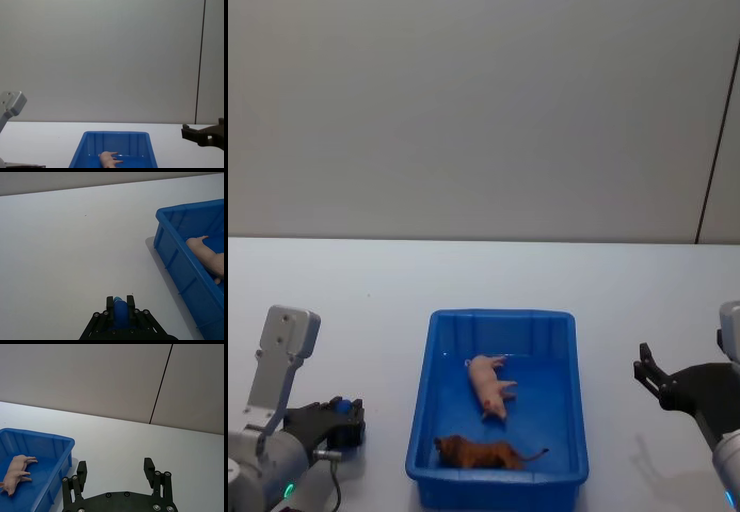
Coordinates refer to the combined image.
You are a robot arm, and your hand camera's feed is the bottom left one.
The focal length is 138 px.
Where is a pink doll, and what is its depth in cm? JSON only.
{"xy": [15, 473], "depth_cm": 27.7}
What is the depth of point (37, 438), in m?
0.323
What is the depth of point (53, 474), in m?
0.240
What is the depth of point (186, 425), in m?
0.544
